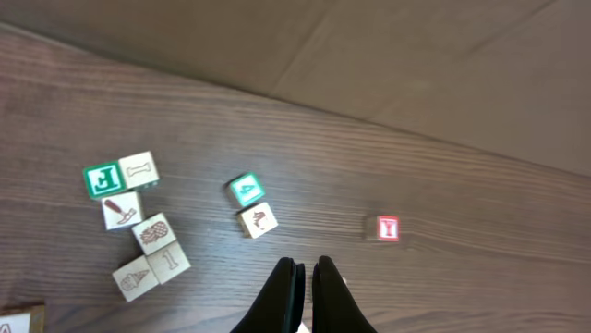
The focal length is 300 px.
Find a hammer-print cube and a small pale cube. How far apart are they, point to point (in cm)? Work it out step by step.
Hammer-print cube: pixel (122, 204), depth ≈ 27.9 cm
Small pale cube: pixel (169, 262), depth ≈ 28.3 cm
Difference in the image plane ≈ 6.9 cm
Depth difference = 28.3 − 27.9 = 0.4 cm
Total distance = √(difference in the image plane² + depth difference²) = √(6.9² + 0.4²) = 6.9 cm
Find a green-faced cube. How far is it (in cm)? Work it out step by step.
Location: (103, 176)
Opposite edges: (100, 164), (108, 194)
Span in pixels = √((108 − 100)² + (194 − 164)²) = 31 px
Physical span ≈ 2.9 cm
Distance from the camera = focal length × physical span ÷ span in pixels = 300 × 2.9 ÷ 31 = 28.1 cm
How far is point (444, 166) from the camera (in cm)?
47.5
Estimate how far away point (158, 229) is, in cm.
28.6
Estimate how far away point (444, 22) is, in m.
0.24
